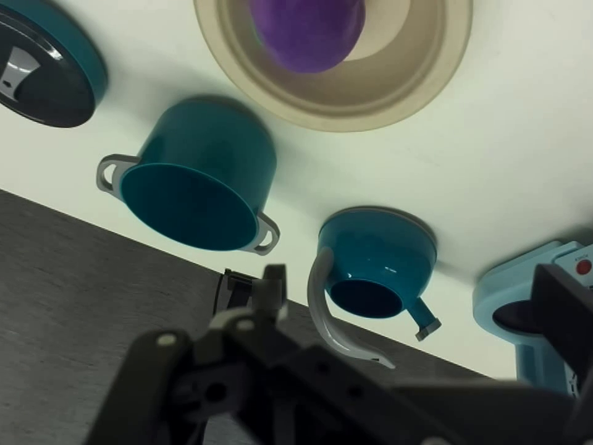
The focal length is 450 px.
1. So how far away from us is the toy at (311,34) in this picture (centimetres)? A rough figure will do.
The camera is 22 centimetres from the toy at (311,34).
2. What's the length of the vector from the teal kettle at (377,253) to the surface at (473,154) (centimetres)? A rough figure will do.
It comes to 12 centimetres.
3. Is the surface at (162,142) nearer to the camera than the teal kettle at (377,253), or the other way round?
The surface at (162,142) is in front.
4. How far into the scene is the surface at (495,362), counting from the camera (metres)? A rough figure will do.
Close to 0.66 metres.
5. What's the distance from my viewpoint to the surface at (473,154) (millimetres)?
Around 350 millimetres.
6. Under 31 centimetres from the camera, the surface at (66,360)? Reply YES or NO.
NO
